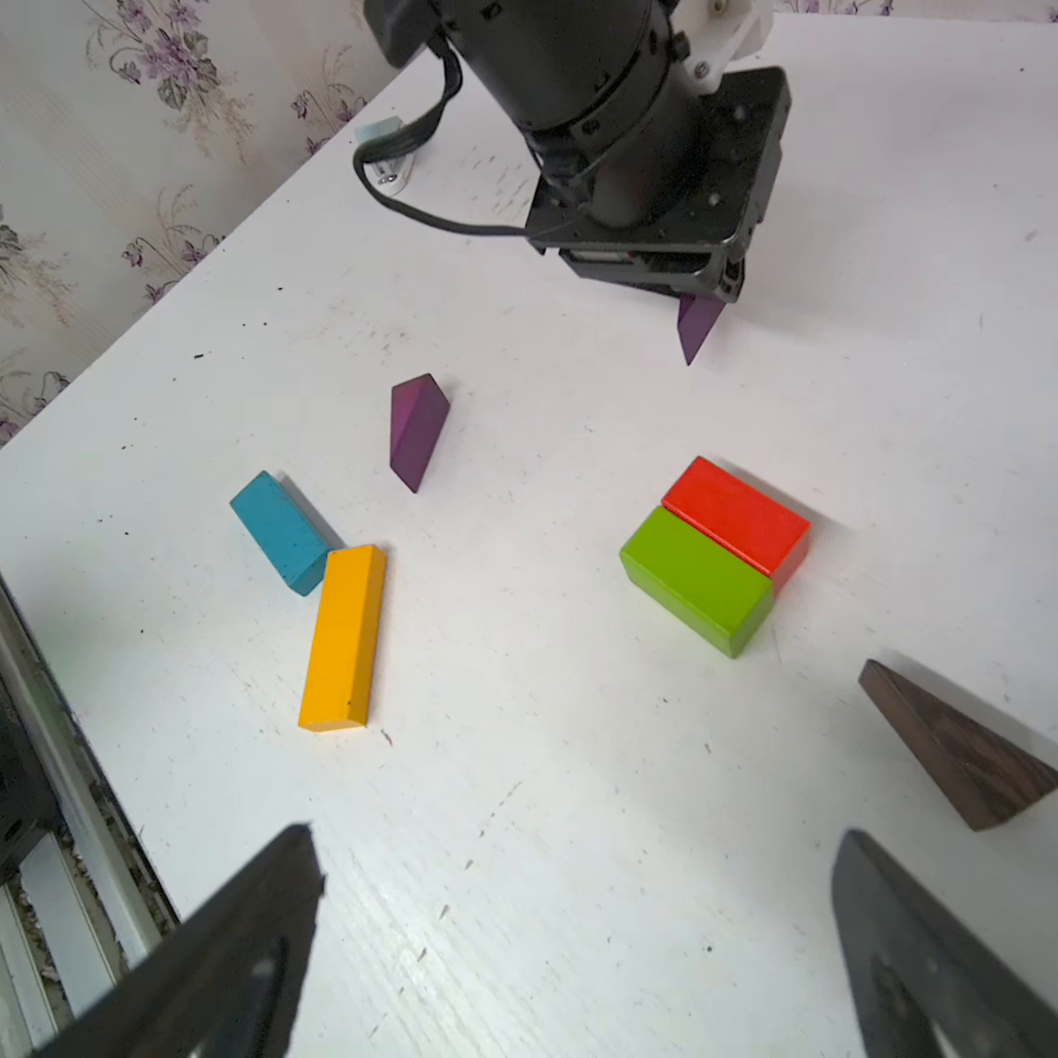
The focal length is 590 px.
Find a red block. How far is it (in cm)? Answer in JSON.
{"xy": [726, 509], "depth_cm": 26.4}
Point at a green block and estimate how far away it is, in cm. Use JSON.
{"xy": [680, 567], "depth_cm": 25.8}
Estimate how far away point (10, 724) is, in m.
0.345
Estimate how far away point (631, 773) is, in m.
0.252
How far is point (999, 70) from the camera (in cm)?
39.0
